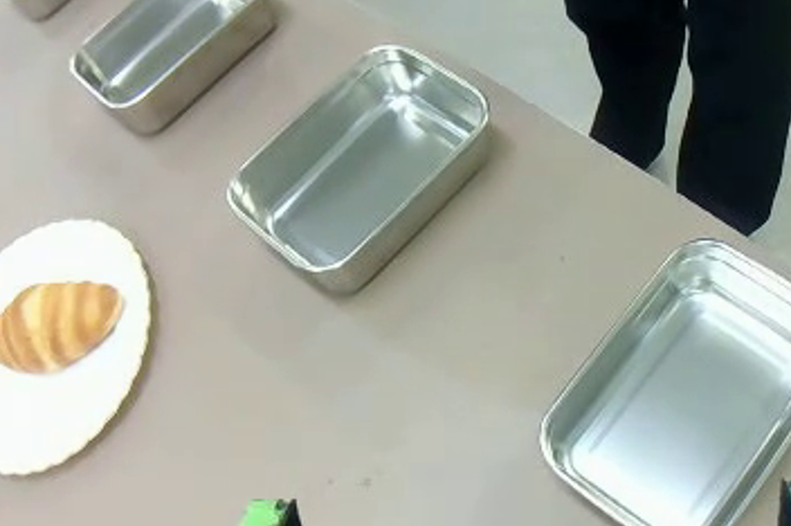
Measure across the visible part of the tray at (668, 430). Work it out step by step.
Actual span ~ 13.6 cm
Opposite edges: (610, 333), (778, 455)
Span in the image = sqrt((778 - 610)**2 + (455 - 333)**2) = 208 px
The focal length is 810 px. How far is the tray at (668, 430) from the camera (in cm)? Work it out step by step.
Depth = focal length * actual span / span in the image = 810 * 13.6 / 208 = 53.0 cm
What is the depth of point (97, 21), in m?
0.75
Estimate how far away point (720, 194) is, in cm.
132.6
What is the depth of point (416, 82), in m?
0.61
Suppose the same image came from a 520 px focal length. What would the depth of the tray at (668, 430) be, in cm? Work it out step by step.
Depth = focal length * actual span / span in the image = 520 * 13.6 / 208 = 34.0 cm
